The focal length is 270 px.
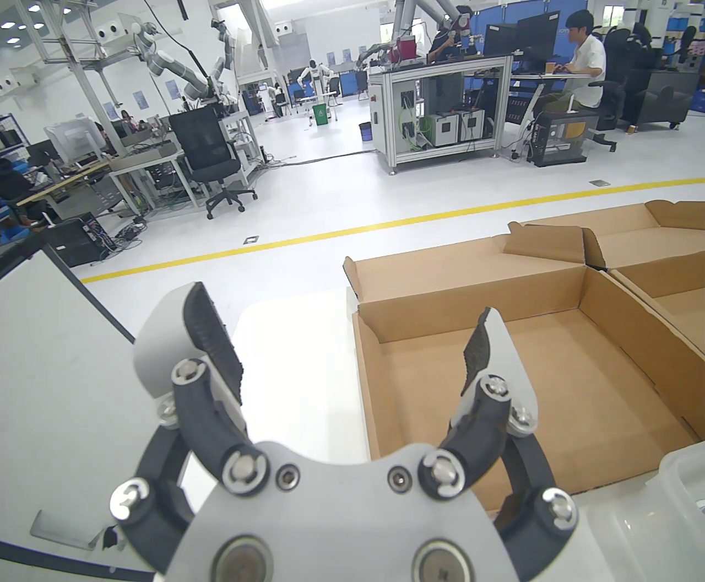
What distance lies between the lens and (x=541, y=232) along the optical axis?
16.65 inches

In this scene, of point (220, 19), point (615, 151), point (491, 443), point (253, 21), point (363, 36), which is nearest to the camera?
point (491, 443)

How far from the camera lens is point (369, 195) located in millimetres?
2527

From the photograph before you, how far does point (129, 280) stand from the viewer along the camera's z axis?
214.9 centimetres

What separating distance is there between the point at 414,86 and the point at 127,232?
11.467 ft

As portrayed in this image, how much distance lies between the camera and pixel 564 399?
0.27 metres

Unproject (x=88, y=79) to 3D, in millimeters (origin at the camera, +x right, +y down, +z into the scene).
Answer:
(-3226, -2708, 2940)

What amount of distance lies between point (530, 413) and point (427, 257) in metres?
0.51

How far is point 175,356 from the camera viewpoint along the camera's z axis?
0.09 metres

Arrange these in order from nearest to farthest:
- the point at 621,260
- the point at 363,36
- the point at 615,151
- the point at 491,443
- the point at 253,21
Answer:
the point at 491,443, the point at 621,260, the point at 615,151, the point at 253,21, the point at 363,36

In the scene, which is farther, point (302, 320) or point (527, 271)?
point (302, 320)

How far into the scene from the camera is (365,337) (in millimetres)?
320

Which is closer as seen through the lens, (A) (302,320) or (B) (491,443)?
(B) (491,443)

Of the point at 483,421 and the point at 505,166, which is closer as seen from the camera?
the point at 483,421

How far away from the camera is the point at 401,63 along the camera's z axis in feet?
7.97

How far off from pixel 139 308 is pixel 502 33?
4.13 meters

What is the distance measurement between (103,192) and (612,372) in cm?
476.2

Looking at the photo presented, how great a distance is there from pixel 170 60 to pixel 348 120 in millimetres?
3298

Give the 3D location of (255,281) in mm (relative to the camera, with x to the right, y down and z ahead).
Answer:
(-611, -86, 1815)

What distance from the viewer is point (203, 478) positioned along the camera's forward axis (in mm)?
268

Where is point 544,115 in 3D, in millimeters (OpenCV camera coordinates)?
(1875, -1668, 2303)

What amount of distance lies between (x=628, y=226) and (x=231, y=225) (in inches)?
109.21

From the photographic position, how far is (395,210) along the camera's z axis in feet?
7.32
